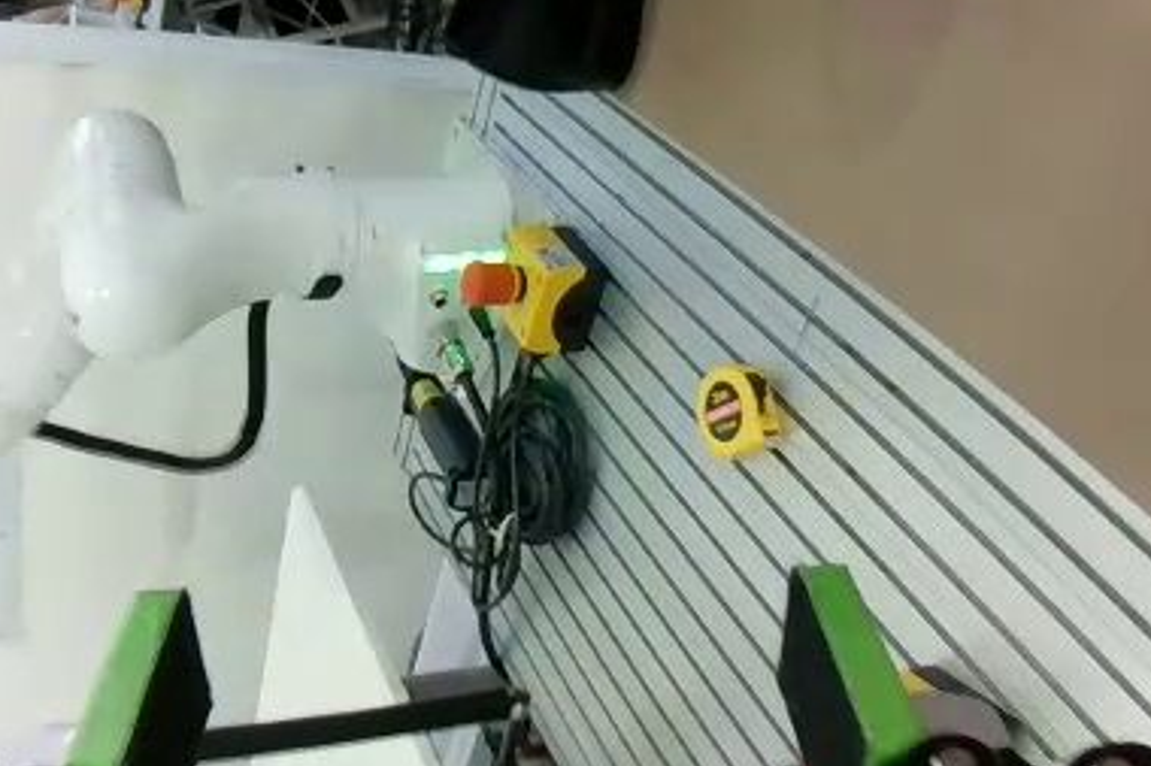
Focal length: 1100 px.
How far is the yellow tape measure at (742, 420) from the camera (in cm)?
72.2
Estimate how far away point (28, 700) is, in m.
2.31
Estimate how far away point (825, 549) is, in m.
0.63
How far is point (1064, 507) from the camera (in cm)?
47.6
